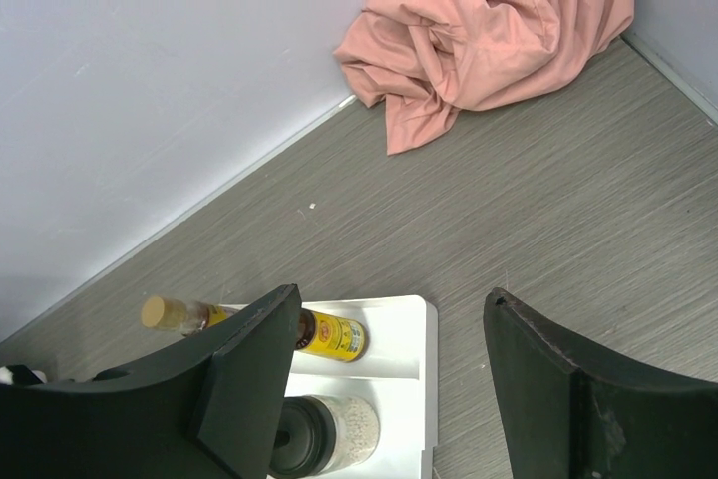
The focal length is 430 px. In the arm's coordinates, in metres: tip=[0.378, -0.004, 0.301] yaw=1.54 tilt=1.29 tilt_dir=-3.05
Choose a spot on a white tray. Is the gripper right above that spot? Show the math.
White tray: at (391, 378)
Going straight down, the gripper lands at: (513, 374)
Error right in the picture: about -0.121 m
Error up in the picture: about 0.000 m
Picture right, in the arm's axes = (cos(yaw), sin(yaw)) = (cos(1.54), sin(1.54)) = (0.031, 1.000)
Picture up, in the arm's axes = (-sin(yaw), cos(yaw)) = (-1.000, 0.031)
Move = error right * picture right + error up * picture up = -0.121 * (0.031, 1.000) + 0.000 * (-1.000, 0.031) = (-0.004, -0.121) m
New position = tip + move = (0.378, -0.004) + (-0.004, -0.121) = (0.374, -0.125) m
Distance to move = sqrt((-0.004)^2 + (-0.121)^2) = 0.121 m
Lined up (within 0.02 m)? 0.121 >= 0.02, so no
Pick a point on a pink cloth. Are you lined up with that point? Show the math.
Pink cloth: at (444, 57)
Going straight down, the gripper lands at: (513, 374)
Error right in the picture: about -0.032 m
Error up in the picture: about 0.332 m
Picture right, in the arm's axes = (cos(yaw), sin(yaw)) = (cos(1.54), sin(1.54)) = (0.031, 1.000)
Picture up, in the arm's axes = (-sin(yaw), cos(yaw)) = (-1.000, 0.031)
Move = error right * picture right + error up * picture up = -0.032 * (0.031, 1.000) + 0.332 * (-1.000, 0.031) = (-0.333, -0.022) m
New position = tip + move = (0.378, -0.004) + (-0.333, -0.022) = (0.045, -0.026) m
Distance to move = sqrt((-0.333)^2 + (-0.022)^2) = 0.334 m
Lined up (within 0.02 m)? 0.334 >= 0.02, so no
